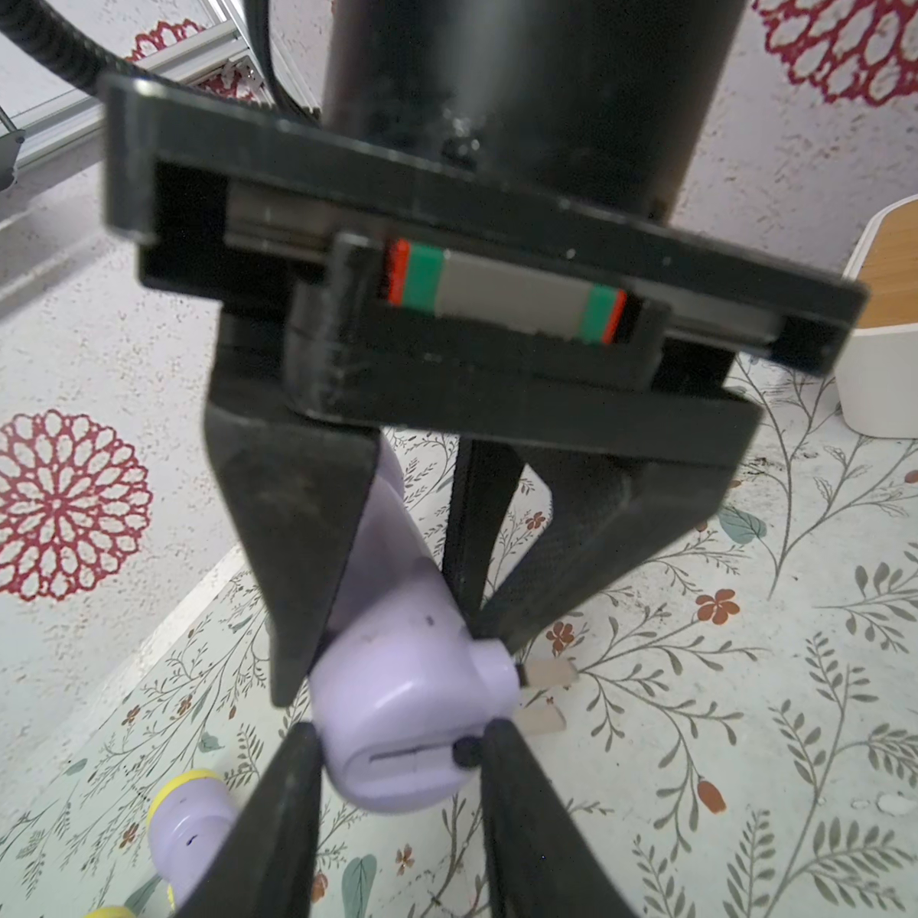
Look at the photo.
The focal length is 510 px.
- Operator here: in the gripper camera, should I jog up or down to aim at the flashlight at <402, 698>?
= up
